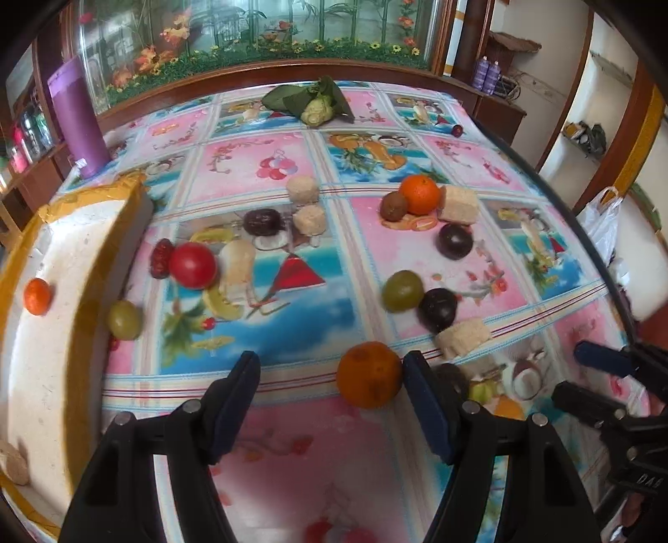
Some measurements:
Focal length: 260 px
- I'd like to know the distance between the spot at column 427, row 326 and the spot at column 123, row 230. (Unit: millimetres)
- 221 millimetres
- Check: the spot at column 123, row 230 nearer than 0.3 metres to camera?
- yes
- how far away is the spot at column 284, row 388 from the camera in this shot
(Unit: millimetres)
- 125 millimetres
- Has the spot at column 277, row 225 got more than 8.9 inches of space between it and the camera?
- no
